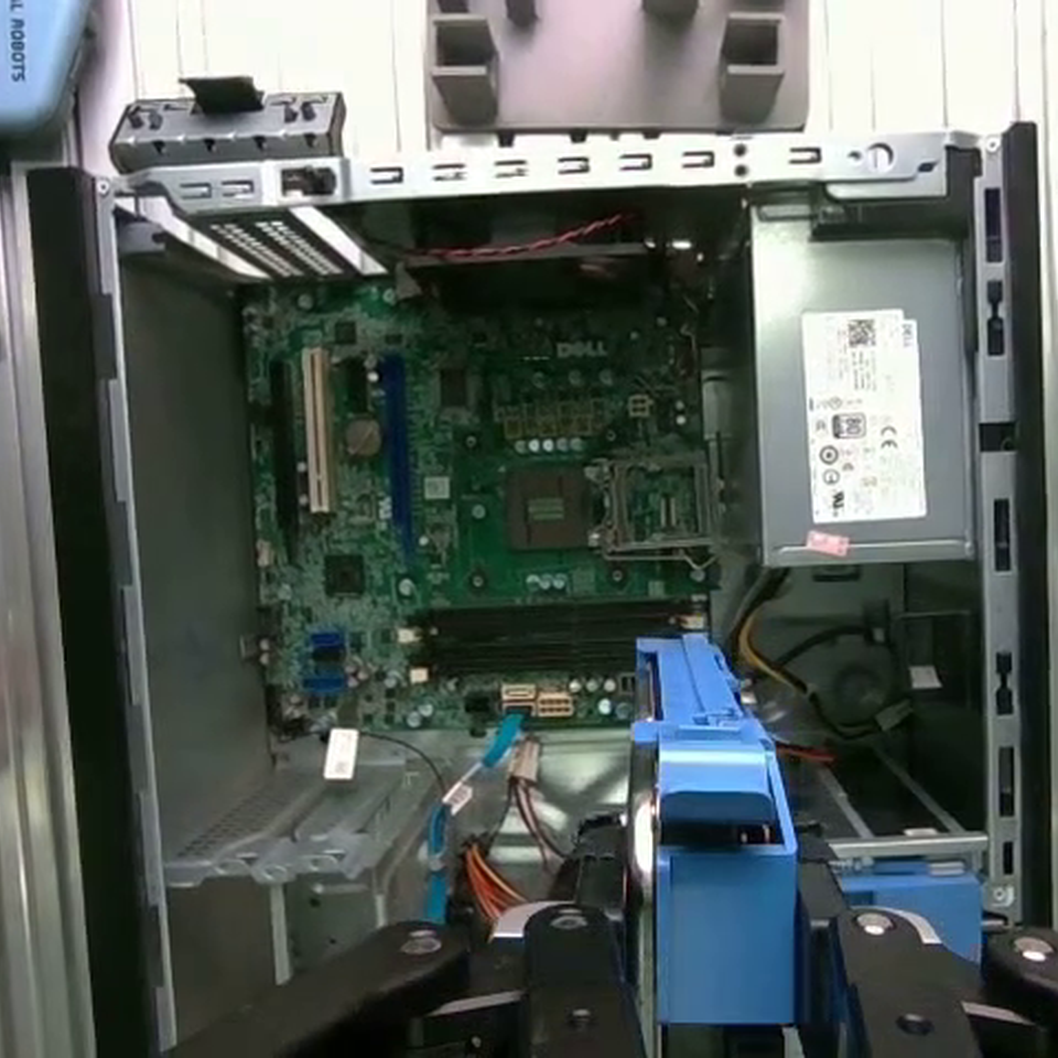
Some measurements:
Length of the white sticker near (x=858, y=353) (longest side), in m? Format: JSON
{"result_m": 0.076}
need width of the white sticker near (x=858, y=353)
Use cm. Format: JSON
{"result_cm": 4.3}
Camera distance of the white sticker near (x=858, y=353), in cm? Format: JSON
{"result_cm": 32.3}
